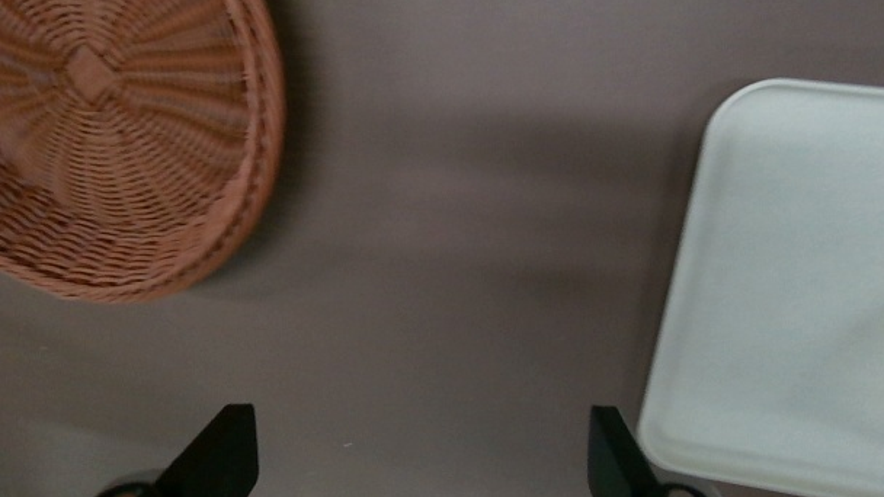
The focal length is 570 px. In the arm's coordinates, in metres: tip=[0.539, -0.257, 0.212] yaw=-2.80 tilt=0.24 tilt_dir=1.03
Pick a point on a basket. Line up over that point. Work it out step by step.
Basket: pixel (122, 95)
Where the gripper would land: (509, 211)
Error right in the picture ≈ -0.250 m
Error up in the picture ≈ 0.072 m
Picture right, in the arm's axes = (cos(yaw), sin(yaw)) = (cos(-2.80), sin(-2.80)) = (-0.942, -0.335)
Picture up, in the arm's axes = (-sin(yaw), cos(yaw)) = (0.335, -0.942)
Move = error right * picture right + error up * picture up = -0.250 * (-0.942, -0.335) + 0.072 * (0.335, -0.942) = (0.260, 0.016) m
Target = tip + move = (0.539, -0.257) + (0.260, 0.016) = (0.799, -0.241) m
Distance to move = sqrt(0.260^2 + 0.016^2) = 0.260 m
Lined up already (within 0.02 m)? 0.260 >= 0.02, so no
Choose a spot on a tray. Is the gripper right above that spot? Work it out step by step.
Tray: pixel (801, 281)
Where the gripper would land: (509, 211)
Error right in the picture ≈ 0.177 m
Error up in the picture ≈ -0.035 m
Picture right, in the arm's axes = (cos(yaw), sin(yaw)) = (cos(-2.80), sin(-2.80)) = (-0.942, -0.335)
Picture up, in the arm's axes = (-sin(yaw), cos(yaw)) = (0.335, -0.942)
Move = error right * picture right + error up * picture up = 0.177 * (-0.942, -0.335) + (-0.035) * (0.335, -0.942) = (-0.178, -0.026) m
Target = tip + move = (0.539, -0.257) + (-0.178, -0.026) = (0.361, -0.283) m
Distance to move = sqrt((-0.178)^2 + (-0.026)^2) = 0.180 m
Lined up (within 0.02 m)? 0.180 >= 0.02, so no
